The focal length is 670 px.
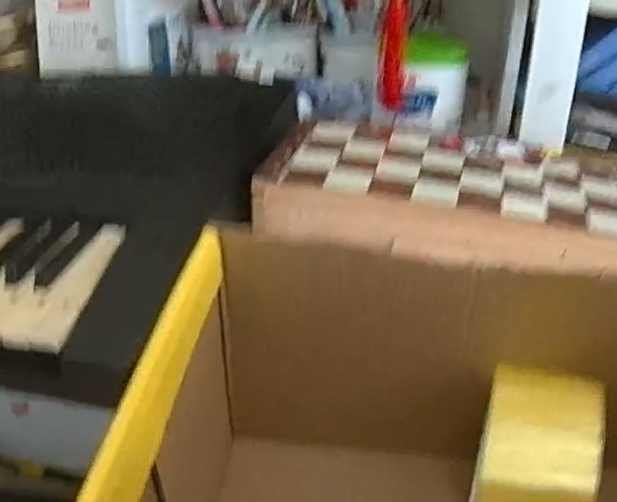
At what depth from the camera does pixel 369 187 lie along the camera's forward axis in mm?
463

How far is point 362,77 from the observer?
2.379ft

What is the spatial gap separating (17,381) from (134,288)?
0.094m

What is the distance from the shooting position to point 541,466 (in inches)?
8.12

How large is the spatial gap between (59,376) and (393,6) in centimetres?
38.9

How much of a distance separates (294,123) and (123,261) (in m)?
0.220

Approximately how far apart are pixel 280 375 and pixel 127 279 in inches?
6.43

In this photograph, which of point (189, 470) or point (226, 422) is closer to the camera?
point (189, 470)

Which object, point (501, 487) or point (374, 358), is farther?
point (374, 358)

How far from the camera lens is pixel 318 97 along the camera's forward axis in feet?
2.255

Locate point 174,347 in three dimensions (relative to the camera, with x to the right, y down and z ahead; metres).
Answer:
(-0.044, 0.030, 0.213)

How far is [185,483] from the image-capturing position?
23.1 centimetres

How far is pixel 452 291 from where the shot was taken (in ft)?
0.851

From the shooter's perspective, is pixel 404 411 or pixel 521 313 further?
pixel 404 411

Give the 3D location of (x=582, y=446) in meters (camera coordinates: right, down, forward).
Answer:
(0.096, 0.066, 0.211)

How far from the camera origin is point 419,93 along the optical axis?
617mm

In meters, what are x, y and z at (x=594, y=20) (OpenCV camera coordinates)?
(0.260, -0.232, 0.571)

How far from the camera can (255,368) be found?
0.293 m

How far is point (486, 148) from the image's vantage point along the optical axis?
1.743 ft

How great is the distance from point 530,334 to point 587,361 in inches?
1.17

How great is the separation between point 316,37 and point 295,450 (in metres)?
0.528

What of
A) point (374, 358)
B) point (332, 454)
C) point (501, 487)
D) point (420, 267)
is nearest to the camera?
point (501, 487)

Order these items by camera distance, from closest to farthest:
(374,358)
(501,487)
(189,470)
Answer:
(501,487), (189,470), (374,358)
